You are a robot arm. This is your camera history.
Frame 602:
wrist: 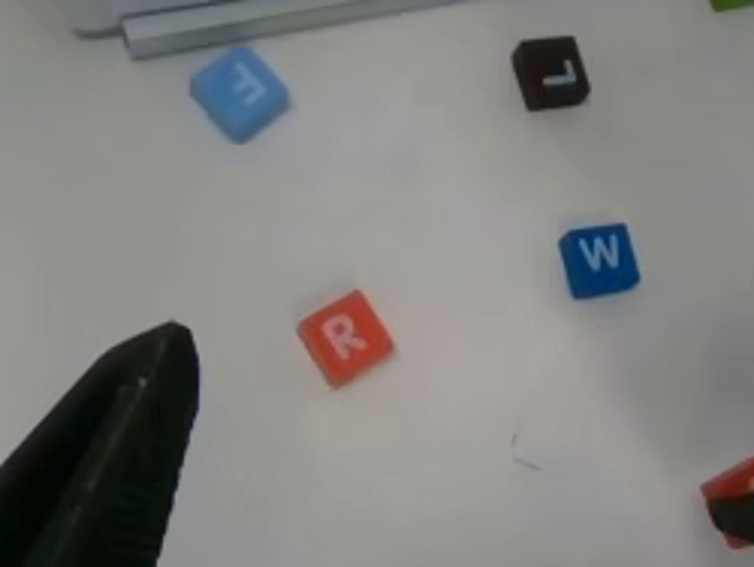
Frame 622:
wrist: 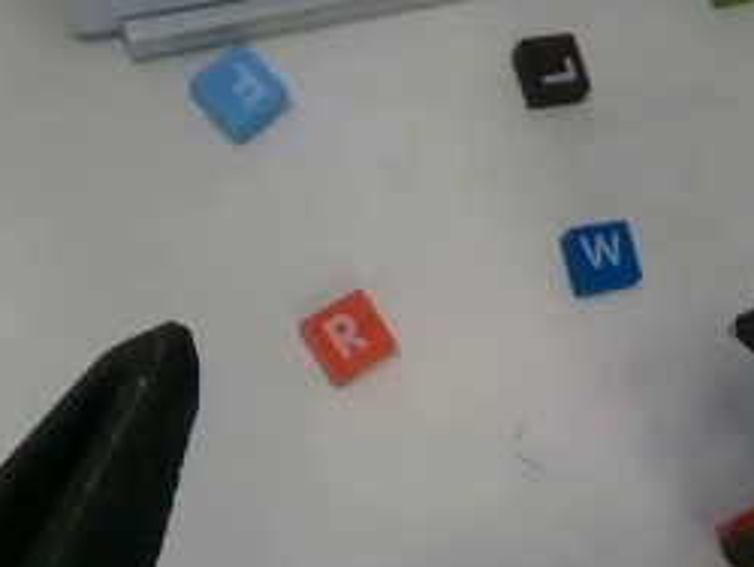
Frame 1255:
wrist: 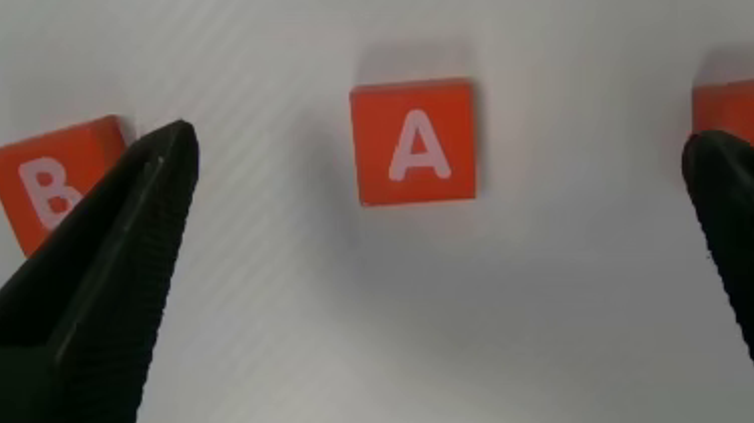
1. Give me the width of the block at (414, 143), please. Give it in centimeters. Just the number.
3.0
